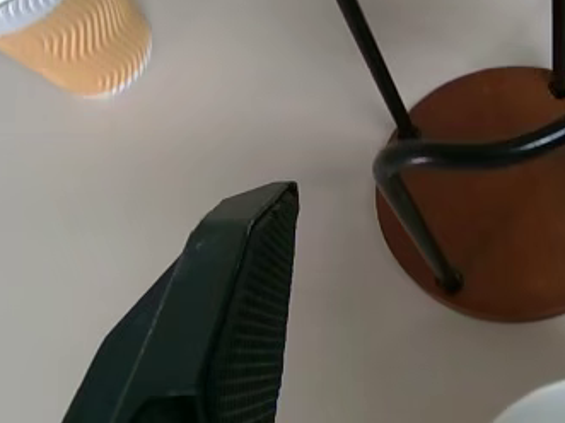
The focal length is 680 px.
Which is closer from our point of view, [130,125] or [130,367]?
[130,367]

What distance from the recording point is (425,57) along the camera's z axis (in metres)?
0.293

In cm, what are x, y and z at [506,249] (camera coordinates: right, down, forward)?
(8.2, 1.4, 24.2)

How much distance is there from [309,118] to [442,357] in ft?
0.397

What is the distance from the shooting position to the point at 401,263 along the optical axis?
257mm

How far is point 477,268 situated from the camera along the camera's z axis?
0.244 metres

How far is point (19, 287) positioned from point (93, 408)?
0.285 m

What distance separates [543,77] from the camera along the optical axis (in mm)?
259

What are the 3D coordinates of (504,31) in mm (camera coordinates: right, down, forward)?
(98, -80, 283)

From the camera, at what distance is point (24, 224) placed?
0.344 metres

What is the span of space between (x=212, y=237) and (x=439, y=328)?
18.5 centimetres

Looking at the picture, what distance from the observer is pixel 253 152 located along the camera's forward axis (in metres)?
0.309

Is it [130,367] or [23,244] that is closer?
[130,367]

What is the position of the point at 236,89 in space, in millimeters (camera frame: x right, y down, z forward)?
(-22, -59, 326)

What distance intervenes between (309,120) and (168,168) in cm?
7.2

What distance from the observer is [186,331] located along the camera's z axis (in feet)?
0.223

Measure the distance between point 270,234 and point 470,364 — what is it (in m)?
0.175

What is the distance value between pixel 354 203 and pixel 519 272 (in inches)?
2.91

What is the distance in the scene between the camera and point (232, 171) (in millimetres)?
309

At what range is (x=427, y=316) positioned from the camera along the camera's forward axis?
0.824 feet
